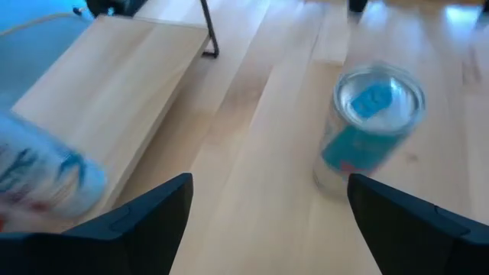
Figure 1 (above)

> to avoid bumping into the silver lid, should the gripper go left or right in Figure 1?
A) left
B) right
A)
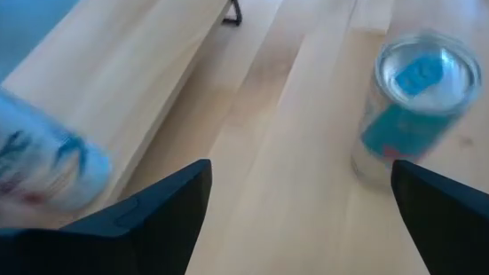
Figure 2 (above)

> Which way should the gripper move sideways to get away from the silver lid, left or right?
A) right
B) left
B)
